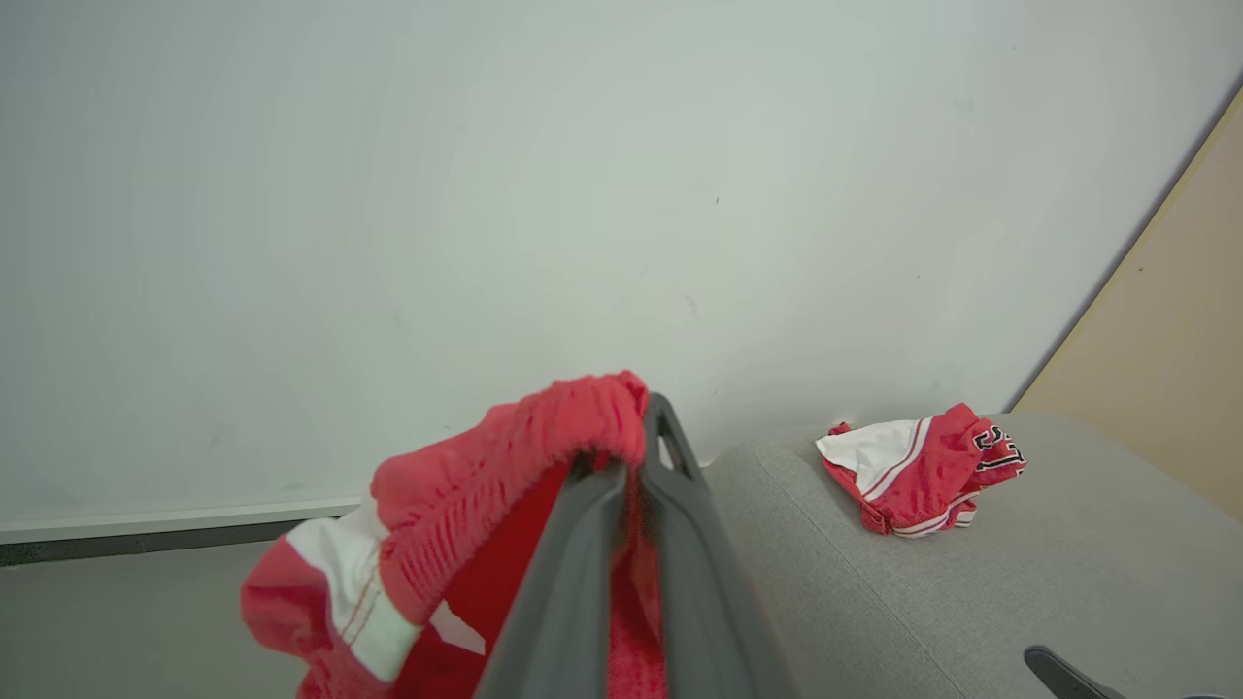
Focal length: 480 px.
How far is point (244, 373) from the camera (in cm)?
55.9
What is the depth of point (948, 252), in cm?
99.7
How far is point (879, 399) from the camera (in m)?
1.199
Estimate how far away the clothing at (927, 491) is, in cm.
58.5
